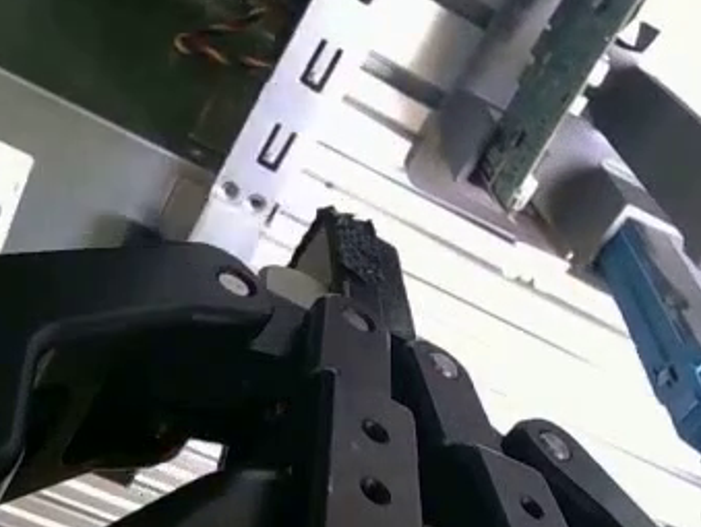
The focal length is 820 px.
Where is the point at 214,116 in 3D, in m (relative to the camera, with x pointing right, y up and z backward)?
(-0.040, 0.043, -0.239)

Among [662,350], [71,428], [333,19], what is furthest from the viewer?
[662,350]

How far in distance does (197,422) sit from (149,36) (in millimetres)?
194

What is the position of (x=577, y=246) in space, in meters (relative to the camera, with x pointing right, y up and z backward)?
(0.100, 0.007, -0.366)

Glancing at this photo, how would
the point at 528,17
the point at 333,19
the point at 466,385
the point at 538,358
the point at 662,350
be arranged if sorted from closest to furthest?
the point at 466,385 < the point at 333,19 < the point at 662,350 < the point at 528,17 < the point at 538,358

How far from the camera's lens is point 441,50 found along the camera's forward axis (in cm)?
35.5

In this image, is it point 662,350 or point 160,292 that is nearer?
point 160,292

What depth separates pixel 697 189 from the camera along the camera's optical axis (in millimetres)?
265

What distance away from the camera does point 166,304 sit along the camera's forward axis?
9.9 centimetres

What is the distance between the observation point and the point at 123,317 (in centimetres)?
9.2

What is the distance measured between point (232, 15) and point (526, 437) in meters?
0.261

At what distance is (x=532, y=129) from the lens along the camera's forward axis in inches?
11.79

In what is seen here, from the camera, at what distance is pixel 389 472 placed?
0.281 feet

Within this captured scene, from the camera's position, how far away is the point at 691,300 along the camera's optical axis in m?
0.318

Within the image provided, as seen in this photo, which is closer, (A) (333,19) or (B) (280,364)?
(B) (280,364)

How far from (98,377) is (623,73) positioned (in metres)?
0.313

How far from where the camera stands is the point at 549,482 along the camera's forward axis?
0.356 ft

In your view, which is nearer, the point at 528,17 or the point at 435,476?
the point at 435,476

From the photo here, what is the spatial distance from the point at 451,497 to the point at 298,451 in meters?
0.021

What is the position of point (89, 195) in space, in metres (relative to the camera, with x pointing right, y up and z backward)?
(-0.069, 0.018, -0.214)

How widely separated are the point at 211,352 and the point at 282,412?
1.2cm

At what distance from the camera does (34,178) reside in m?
0.212

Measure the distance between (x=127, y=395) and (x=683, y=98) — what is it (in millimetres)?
321
